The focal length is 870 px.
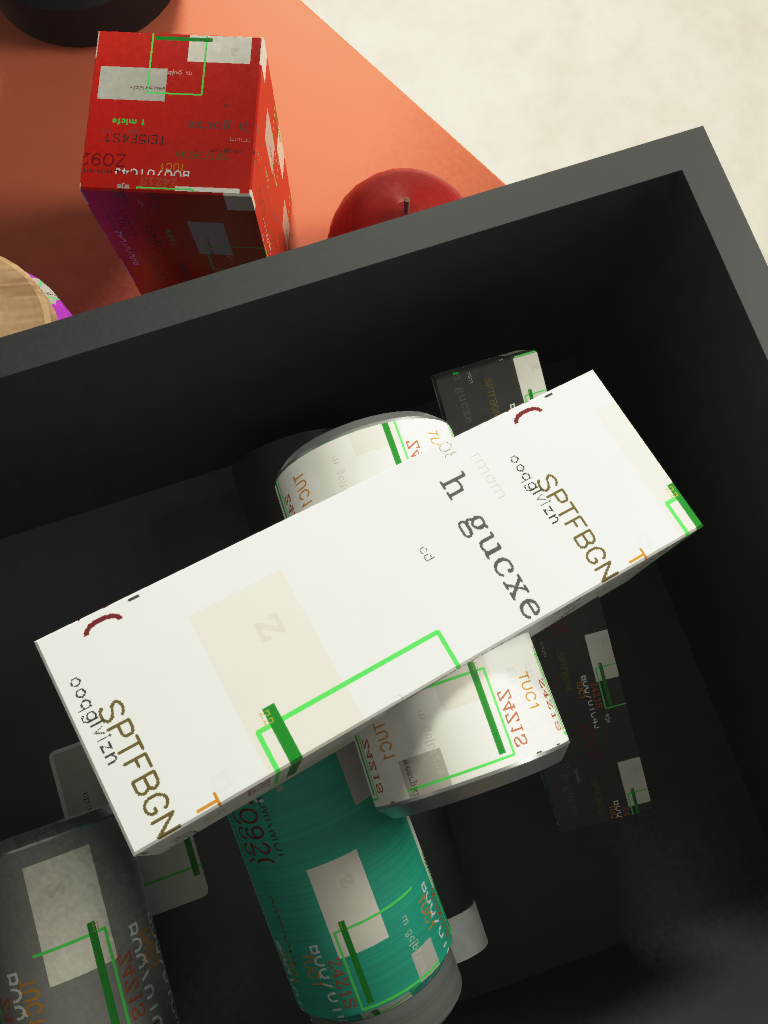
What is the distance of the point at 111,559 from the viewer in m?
0.434

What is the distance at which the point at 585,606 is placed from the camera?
32.5cm

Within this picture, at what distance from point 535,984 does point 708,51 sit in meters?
1.231

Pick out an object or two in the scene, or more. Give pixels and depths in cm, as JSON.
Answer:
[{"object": "box", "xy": [356, 608], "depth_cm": 25.7}]

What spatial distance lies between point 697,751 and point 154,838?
28.5cm

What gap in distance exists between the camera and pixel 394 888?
311 mm

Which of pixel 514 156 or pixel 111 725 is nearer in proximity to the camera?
pixel 111 725

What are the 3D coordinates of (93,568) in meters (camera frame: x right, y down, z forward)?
(-0.144, 0.028, 0.433)

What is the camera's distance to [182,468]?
16.67 inches

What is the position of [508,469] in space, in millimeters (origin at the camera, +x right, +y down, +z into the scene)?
(40, -14, 280)

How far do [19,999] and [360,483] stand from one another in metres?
0.245

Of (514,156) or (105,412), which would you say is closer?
(105,412)

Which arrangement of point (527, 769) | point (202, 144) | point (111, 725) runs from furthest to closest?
1. point (202, 144)
2. point (527, 769)
3. point (111, 725)

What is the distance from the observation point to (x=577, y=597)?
268mm

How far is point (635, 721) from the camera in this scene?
42.0cm

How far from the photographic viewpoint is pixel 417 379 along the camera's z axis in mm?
412

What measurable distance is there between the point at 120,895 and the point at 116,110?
1.043 feet

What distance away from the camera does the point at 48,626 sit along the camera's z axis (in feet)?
1.402
